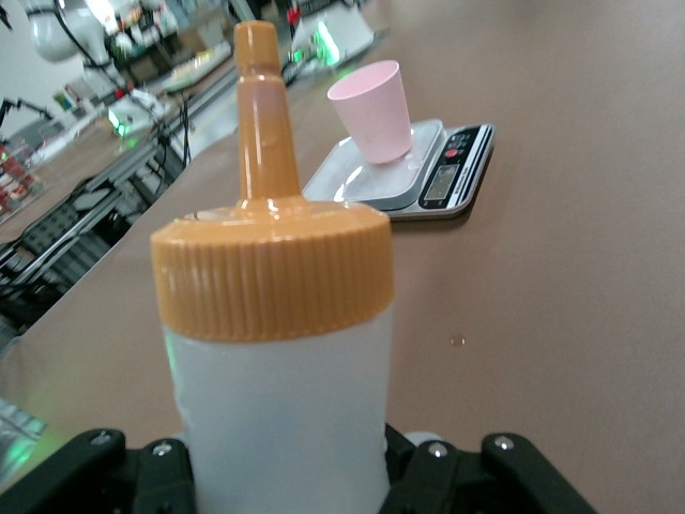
Pulled directly away from the camera, would the pale pink translucent plastic cup lead the way ahead of the bottle located at column 274, row 283? -> Yes.
Does a band rising from the image's bottom edge touch the pale pink translucent plastic cup before it touches the bottle located at column 274, row 283? -> No.
If a horizontal line sweeps down the photo from its top edge, which would it touch first, the pale pink translucent plastic cup or the bottle located at column 274, row 283? -> The pale pink translucent plastic cup.
